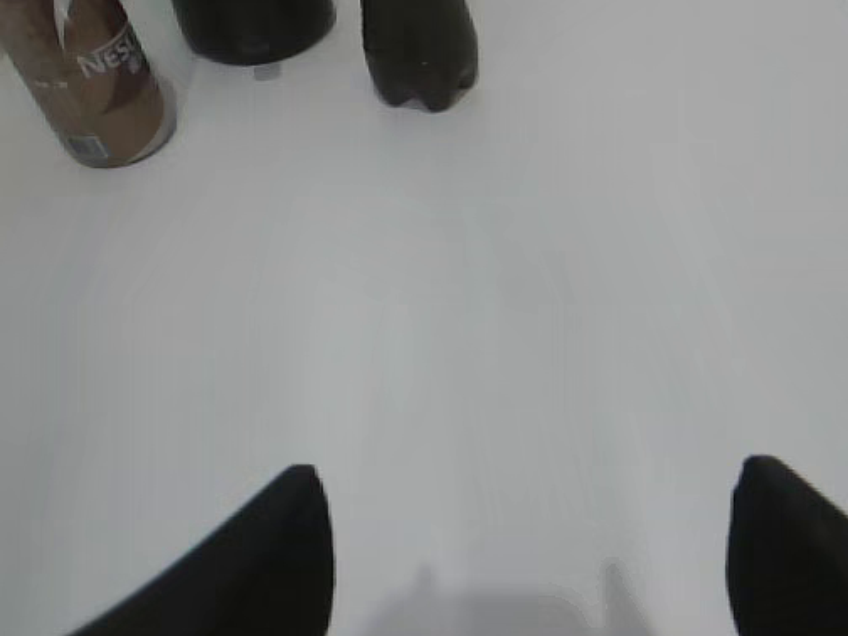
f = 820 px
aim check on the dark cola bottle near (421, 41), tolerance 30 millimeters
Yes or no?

No.

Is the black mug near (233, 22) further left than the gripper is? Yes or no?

Yes.

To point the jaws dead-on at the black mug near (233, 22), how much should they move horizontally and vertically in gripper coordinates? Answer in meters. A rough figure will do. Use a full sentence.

The sideways and vertical offset from the gripper's axis to the black mug near (233, 22) is 0.15 meters left and 0.05 meters up.

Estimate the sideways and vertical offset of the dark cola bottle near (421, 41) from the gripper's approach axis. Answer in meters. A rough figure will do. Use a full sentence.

The in-plane displacement from the gripper axis to the dark cola bottle near (421, 41) amounts to 0.05 meters left and 0.05 meters up.

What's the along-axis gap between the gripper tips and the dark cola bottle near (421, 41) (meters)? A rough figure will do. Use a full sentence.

Along where the gripper points, the separation between its tips and the dark cola bottle near (421, 41) is 0.33 meters.

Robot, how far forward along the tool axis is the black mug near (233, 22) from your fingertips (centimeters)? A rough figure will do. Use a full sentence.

The approach-axis offset between the TCP and the black mug near (233, 22) is 38 centimeters.

